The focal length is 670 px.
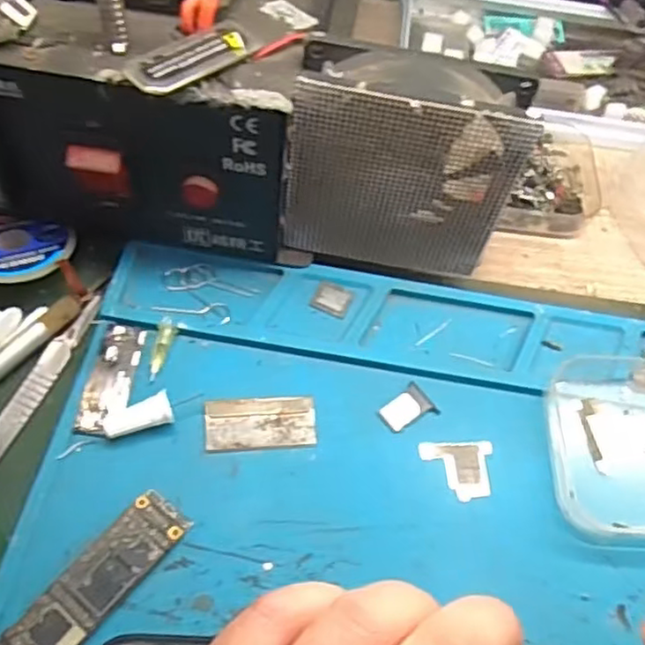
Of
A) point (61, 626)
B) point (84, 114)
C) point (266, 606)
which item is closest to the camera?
point (266, 606)

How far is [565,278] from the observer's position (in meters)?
0.292

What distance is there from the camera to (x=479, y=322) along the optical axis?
0.269 metres

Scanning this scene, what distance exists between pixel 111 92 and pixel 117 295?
0.081 meters

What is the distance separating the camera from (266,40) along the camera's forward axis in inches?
8.57

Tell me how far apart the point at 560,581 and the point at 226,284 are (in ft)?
0.531

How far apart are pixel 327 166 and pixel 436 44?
165mm

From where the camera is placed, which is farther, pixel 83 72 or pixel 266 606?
pixel 83 72

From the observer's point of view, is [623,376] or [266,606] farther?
[623,376]

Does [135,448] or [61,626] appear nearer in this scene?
[61,626]

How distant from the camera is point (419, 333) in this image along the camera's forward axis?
265 millimetres

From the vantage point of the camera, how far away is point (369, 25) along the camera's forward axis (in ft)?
1.238

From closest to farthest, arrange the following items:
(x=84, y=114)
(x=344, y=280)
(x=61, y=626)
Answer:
1. (x=61, y=626)
2. (x=84, y=114)
3. (x=344, y=280)

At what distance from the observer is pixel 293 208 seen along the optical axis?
0.843ft

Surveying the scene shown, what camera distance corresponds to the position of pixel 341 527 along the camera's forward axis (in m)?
0.222

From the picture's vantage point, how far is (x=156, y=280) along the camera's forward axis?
265mm

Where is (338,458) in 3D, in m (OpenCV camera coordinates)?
(0.006, 0.048, 0.233)

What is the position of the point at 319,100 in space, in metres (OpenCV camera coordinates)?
(-0.001, -0.071, 0.212)

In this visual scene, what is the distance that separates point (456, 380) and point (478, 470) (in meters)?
0.035

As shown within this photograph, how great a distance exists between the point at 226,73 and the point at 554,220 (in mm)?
170

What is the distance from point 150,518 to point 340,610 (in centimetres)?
8.0

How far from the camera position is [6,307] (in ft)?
0.802

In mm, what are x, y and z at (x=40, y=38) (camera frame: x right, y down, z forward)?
(-89, -90, 210)
